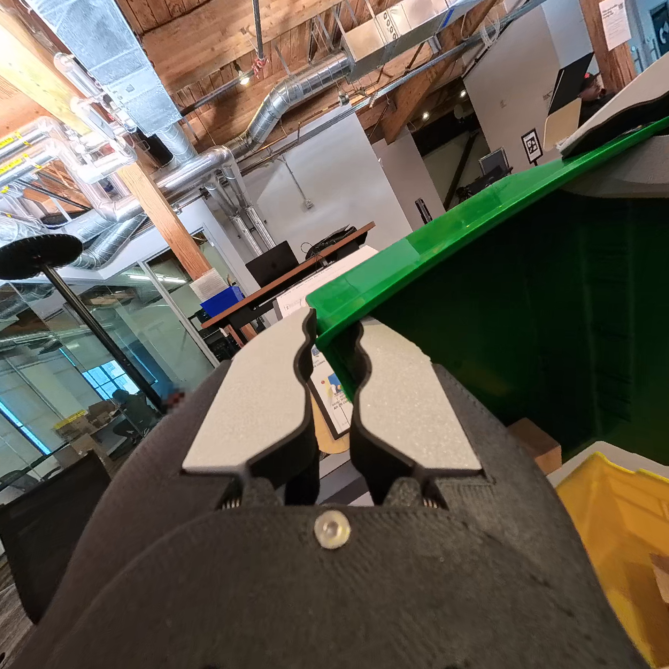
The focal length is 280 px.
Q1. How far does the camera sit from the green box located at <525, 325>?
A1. 25.3 cm.

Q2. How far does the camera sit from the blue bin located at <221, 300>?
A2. 166.2 cm.

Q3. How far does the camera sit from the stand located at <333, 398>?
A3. 49.2 cm.

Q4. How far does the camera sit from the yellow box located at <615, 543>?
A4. 30.6 cm.

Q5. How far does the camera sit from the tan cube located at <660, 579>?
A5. 24.4 cm.

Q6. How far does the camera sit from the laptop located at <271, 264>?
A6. 187.5 cm.

